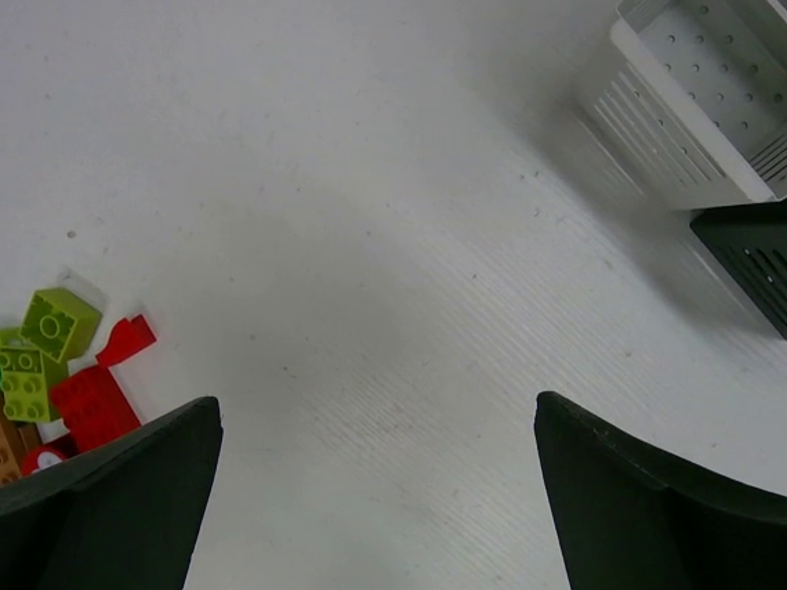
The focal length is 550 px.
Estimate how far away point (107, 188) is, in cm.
31.5
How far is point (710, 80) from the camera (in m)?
0.24
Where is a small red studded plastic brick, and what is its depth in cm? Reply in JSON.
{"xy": [94, 408], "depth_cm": 31.9}
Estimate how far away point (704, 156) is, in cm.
16.5
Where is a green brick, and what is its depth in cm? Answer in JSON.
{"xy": [60, 324], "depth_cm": 31.4}
